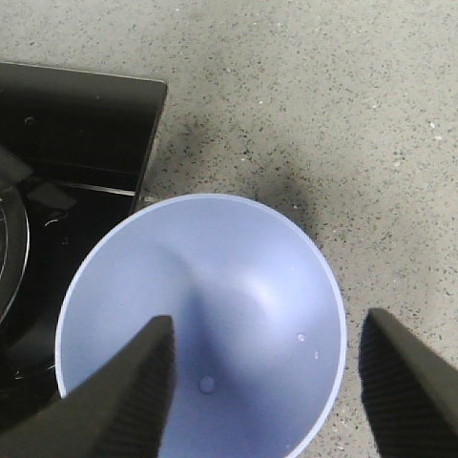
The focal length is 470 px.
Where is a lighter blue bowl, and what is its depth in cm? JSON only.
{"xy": [245, 286], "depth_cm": 30.3}
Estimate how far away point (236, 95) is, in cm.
36.2
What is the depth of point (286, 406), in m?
0.253
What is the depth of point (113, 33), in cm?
39.0
